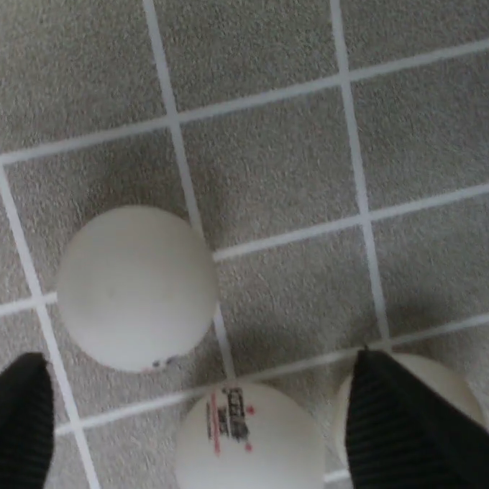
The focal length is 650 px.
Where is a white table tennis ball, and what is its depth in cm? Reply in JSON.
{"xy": [138, 292], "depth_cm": 14.6}
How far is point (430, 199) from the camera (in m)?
0.185
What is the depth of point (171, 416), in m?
0.191
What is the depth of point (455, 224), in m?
0.187
